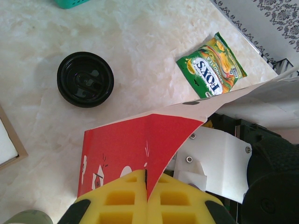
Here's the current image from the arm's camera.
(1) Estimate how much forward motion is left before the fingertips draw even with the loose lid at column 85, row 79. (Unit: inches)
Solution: Roughly 9.3 in ahead of the tips.
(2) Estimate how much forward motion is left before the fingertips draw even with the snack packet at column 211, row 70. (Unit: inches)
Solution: Roughly 13.8 in ahead of the tips.
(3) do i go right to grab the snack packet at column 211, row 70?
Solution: yes
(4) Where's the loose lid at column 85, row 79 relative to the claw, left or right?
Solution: My answer: left.
